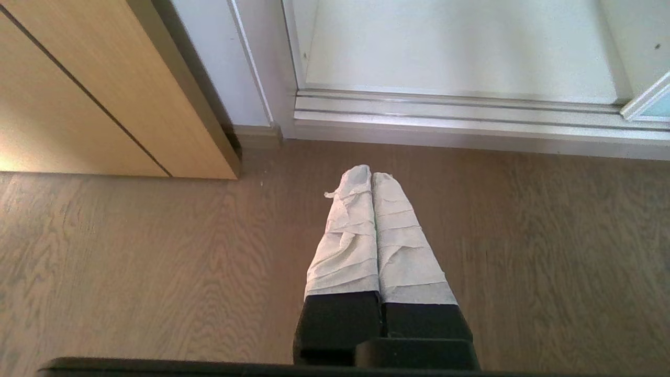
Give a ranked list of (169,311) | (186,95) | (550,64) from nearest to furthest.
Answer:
(186,95)
(169,311)
(550,64)

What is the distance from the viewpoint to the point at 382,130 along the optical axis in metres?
0.814

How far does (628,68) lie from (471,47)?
1.241 feet

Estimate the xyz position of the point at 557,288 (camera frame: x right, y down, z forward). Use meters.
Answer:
(0.456, 0.199, 0.701)

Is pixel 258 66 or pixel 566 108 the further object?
pixel 566 108

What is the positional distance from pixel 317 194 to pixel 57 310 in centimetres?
59.8

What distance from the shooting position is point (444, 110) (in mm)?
808

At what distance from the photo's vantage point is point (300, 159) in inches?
33.12

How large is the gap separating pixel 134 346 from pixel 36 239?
36.3 centimetres

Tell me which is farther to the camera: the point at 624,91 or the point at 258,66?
the point at 624,91

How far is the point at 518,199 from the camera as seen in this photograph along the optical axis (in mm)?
788

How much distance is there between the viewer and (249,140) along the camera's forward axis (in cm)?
82.7

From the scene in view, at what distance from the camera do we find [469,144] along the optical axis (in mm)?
833

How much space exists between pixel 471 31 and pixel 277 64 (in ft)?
1.889

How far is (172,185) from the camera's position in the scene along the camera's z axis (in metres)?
0.817

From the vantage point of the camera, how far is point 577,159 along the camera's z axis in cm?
83.1

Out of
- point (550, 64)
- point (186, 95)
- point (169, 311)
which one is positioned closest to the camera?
point (186, 95)

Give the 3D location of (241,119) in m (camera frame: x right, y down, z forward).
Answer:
(-0.216, -0.164, 0.771)

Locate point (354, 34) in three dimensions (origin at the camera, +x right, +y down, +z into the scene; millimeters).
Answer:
(46, -424, 916)

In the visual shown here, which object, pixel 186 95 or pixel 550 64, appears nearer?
pixel 186 95

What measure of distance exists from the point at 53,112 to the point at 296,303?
55.5 cm

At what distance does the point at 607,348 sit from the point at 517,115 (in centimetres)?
51.1

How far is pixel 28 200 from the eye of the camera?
0.814m
